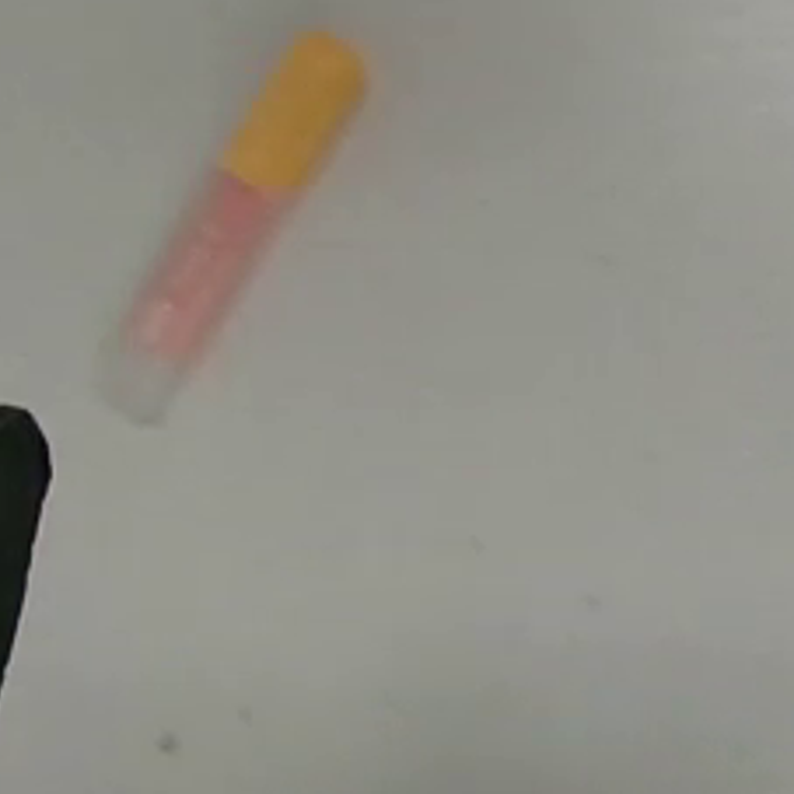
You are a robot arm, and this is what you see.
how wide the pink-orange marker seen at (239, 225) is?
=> 0.026 metres, roughly.
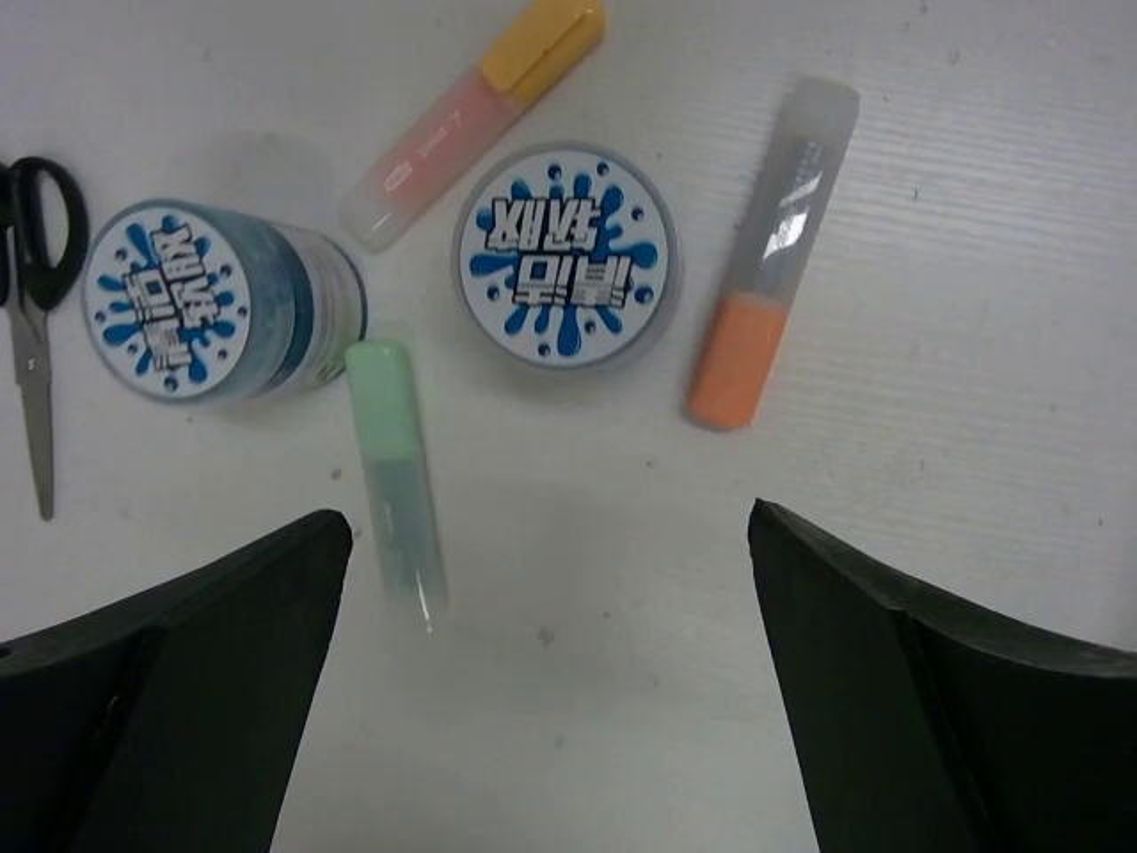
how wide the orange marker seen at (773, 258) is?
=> 0.025 metres, roughly.
